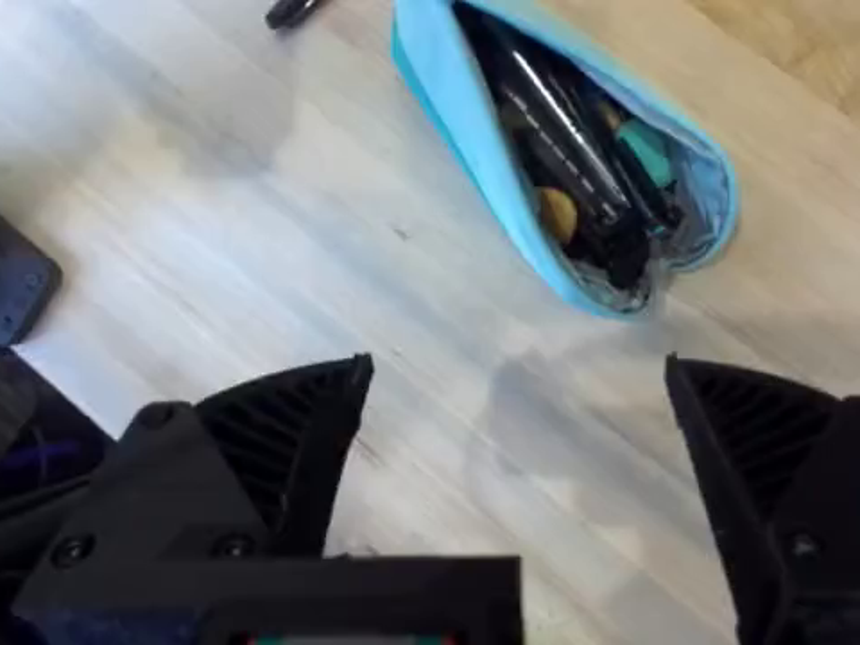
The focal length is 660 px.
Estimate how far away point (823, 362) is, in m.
0.378
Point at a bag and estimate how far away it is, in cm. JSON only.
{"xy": [436, 52], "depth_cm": 33.5}
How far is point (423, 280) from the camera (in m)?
0.414
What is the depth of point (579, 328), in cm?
40.0
